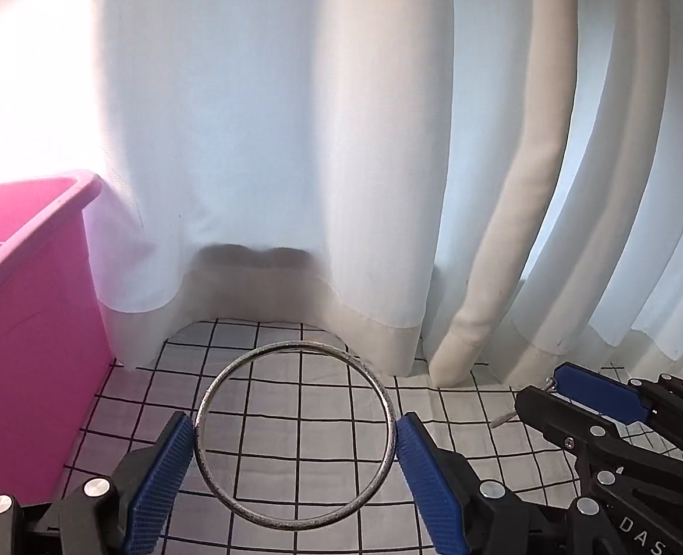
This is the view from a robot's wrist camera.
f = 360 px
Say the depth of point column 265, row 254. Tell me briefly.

The scene depth at point column 265, row 254 is 13.4 inches.

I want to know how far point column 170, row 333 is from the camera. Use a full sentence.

The distance between the lens and point column 170, row 333 is 12.8 inches.

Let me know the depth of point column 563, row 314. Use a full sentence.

The camera sees point column 563, row 314 at a depth of 11.2 inches.

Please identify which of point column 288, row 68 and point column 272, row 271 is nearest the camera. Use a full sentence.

Between point column 288, row 68 and point column 272, row 271, the one that comes first in depth is point column 288, row 68.

